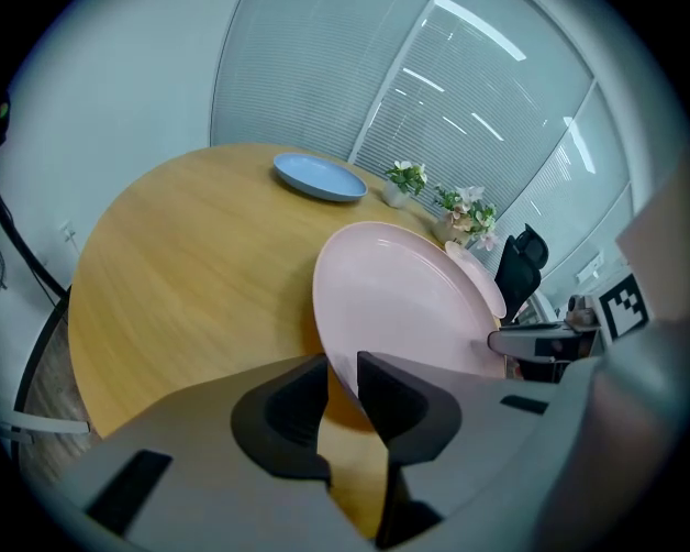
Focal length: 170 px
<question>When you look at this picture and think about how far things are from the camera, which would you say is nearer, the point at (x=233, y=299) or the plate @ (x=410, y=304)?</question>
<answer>Pretty sure it's the point at (x=233, y=299).</answer>
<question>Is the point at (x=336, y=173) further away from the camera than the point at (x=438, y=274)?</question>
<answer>Yep</answer>
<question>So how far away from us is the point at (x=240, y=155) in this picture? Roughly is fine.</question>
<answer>Depth: 0.36 m.</answer>
